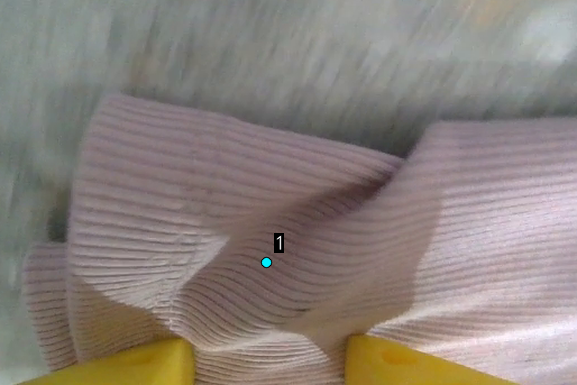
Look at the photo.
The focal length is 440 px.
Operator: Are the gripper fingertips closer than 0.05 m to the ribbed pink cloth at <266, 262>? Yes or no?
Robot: Yes
